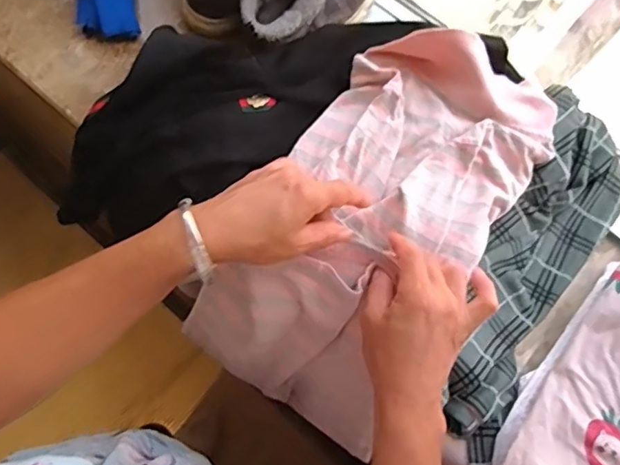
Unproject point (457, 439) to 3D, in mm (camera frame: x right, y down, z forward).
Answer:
(142, 200, 543)

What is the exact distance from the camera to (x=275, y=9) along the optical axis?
652 mm

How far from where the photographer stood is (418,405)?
405 millimetres

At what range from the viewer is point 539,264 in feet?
1.977

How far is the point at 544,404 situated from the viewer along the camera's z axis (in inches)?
20.97

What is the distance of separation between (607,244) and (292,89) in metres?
0.398

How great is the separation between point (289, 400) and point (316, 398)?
5.4 centimetres

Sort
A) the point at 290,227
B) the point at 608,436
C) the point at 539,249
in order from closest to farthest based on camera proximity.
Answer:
1. the point at 290,227
2. the point at 608,436
3. the point at 539,249

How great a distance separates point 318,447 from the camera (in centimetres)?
153.2

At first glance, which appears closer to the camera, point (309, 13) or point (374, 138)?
point (374, 138)

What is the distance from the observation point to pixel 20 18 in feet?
2.356

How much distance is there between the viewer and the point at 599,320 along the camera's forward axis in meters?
0.553

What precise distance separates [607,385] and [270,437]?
1.157 metres

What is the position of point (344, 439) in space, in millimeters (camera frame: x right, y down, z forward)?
(37, 225, 604)

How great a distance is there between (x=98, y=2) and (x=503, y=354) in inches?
24.55

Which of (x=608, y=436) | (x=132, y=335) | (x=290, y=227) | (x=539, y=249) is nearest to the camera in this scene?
(x=290, y=227)

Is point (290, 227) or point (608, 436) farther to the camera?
point (608, 436)

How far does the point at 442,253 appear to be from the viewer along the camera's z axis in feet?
1.652

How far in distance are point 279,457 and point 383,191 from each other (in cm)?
120.9

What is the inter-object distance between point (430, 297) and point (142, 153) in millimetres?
359

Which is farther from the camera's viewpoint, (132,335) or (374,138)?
(132,335)

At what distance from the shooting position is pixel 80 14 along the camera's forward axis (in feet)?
2.239

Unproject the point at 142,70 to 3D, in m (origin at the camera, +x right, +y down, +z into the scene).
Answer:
(-0.181, -0.175, 0.579)
